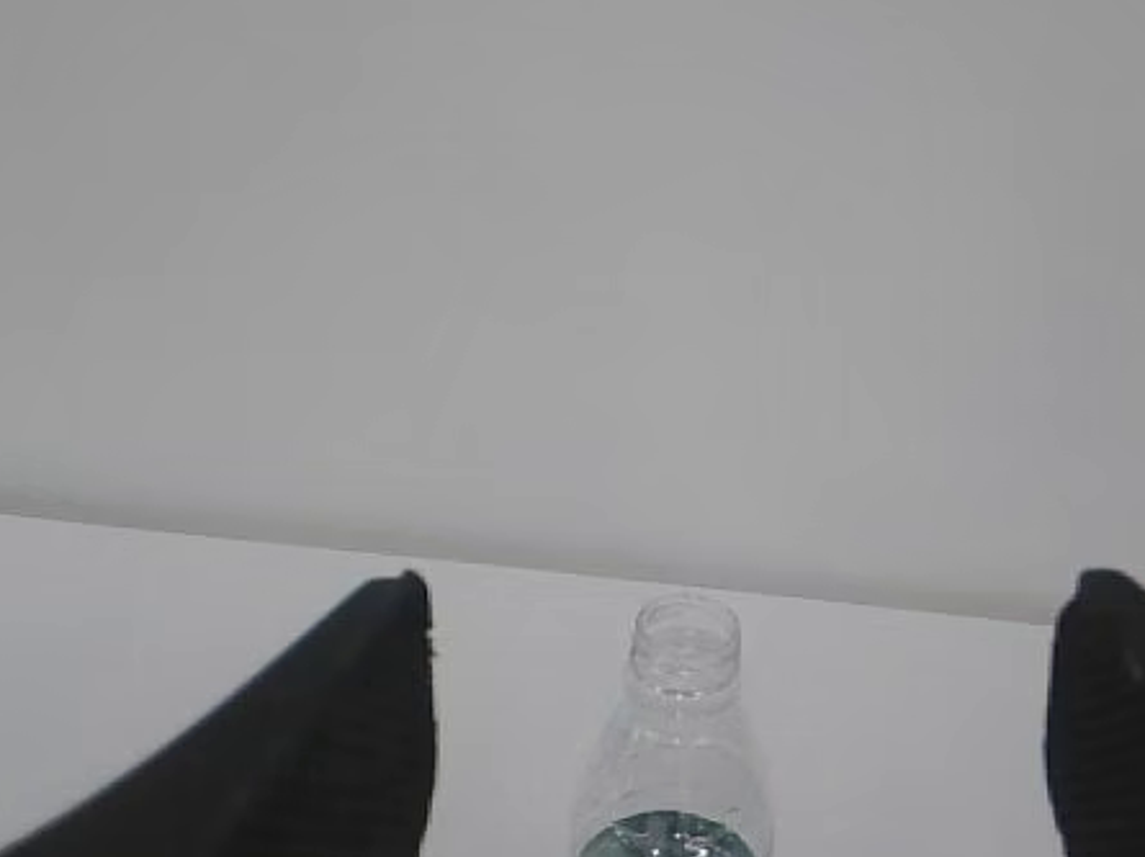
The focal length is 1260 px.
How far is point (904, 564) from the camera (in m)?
0.65
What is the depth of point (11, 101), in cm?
58.3
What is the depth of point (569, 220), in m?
0.58
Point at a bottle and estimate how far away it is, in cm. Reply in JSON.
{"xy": [675, 835], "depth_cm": 33.7}
